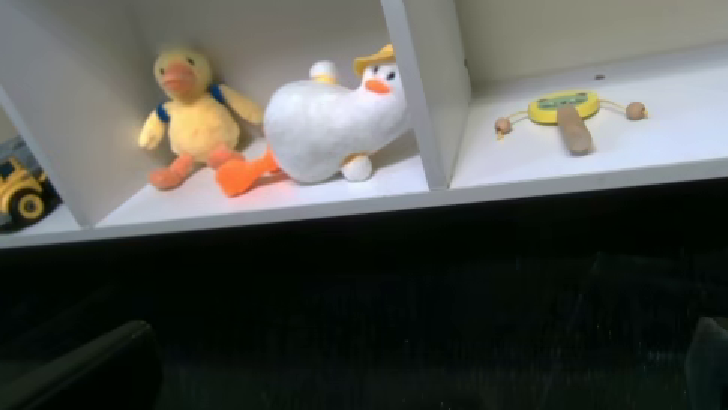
Along the approach direction, how far is the wooden handle seen at (x=578, y=137) past the fingertips (centimeters)? Format: JSON
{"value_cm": 22.9}
Is the rattle seen at (x=562, y=110) less than 13 cm from the gripper's fingertips? Format: JSON
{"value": false}
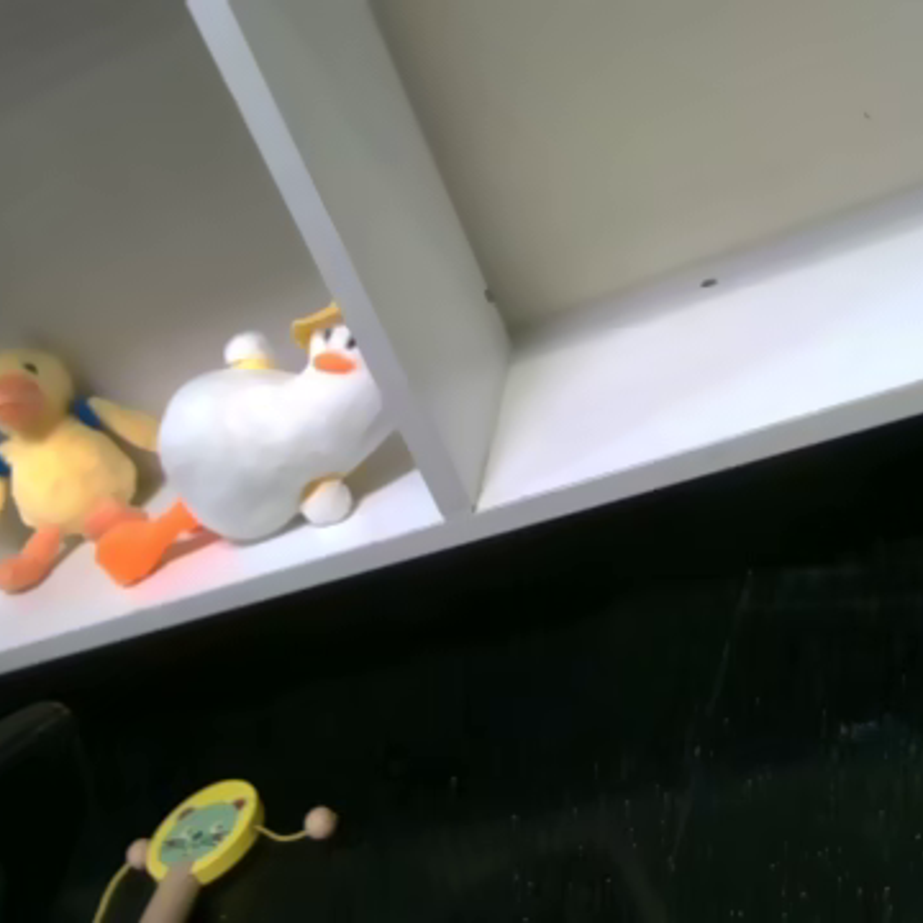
Along the approach direction, how far is the white goose plush seen at (x=270, y=432) past the fingertips (centimeters)? Format: JSON
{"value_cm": 23.9}
Is the yellow duck plush seen at (x=60, y=465) less than 20 cm from the gripper's fingertips? Format: JSON
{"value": false}
